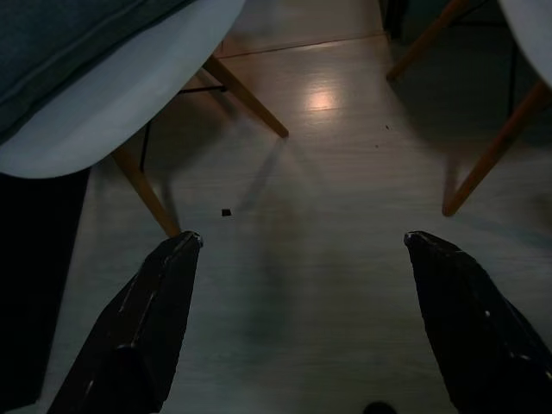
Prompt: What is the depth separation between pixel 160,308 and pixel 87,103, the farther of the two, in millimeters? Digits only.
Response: 357

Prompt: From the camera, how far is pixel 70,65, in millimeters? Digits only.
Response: 414

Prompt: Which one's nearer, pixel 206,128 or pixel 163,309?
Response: pixel 163,309

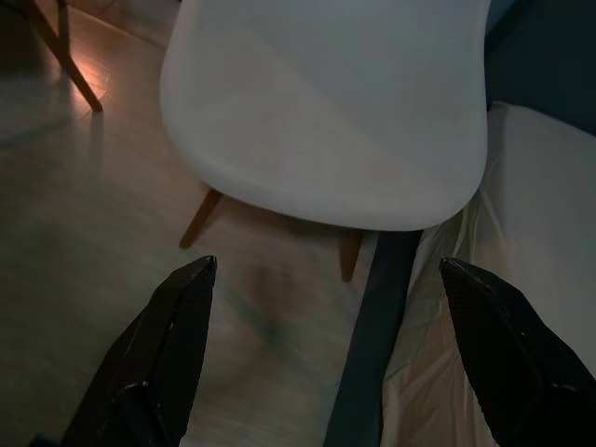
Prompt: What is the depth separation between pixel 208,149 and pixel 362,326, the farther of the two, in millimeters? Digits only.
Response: 357

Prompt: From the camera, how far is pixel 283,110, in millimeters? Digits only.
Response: 500

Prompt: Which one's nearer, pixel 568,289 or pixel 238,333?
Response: pixel 568,289

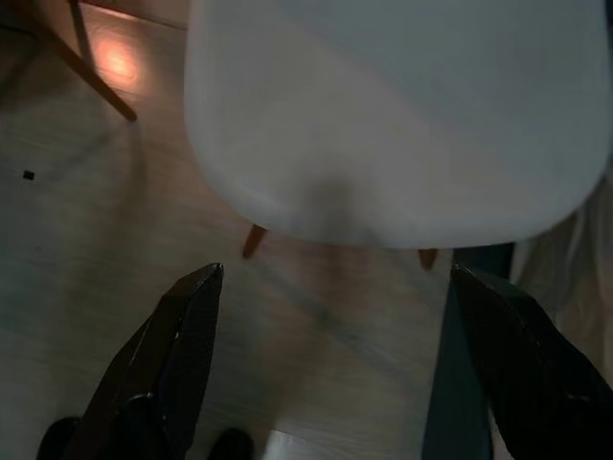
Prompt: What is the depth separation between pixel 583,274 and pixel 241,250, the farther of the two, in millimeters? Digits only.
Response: 360

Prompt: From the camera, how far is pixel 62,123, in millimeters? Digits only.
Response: 874

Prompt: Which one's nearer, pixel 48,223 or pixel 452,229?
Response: pixel 452,229

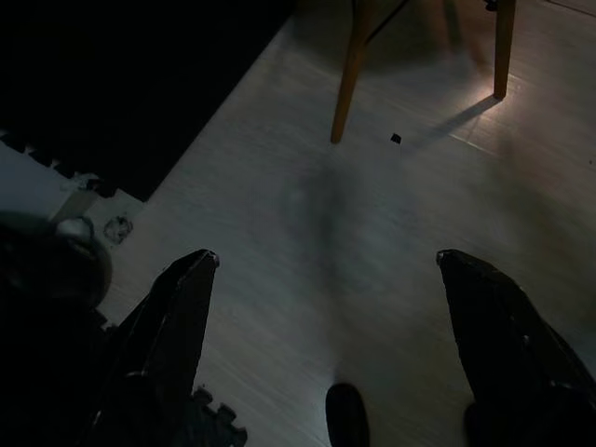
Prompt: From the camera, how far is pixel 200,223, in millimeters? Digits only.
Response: 836

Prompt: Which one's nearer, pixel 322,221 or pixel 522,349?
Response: pixel 522,349

